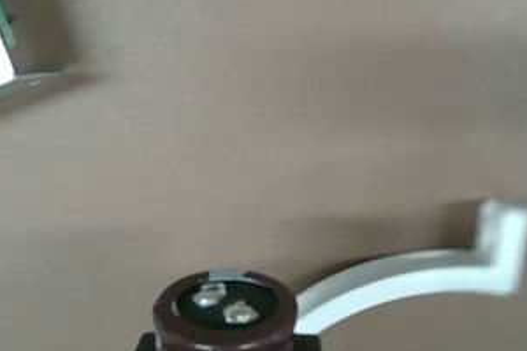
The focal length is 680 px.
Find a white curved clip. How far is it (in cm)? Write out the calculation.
Position in the image: (489, 269)
Opposite edges: (311, 286), (526, 241)
Size in the image = sqrt((526 - 311)^2 + (286 - 241)^2) = 220 px
Actual size ≈ 6.9 cm
Depth = focal length * actual size / size in the image = 680 * 6.9 / 220 = 21.3 cm
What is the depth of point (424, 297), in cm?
22.9
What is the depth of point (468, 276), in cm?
20.3
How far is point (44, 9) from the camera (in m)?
0.221
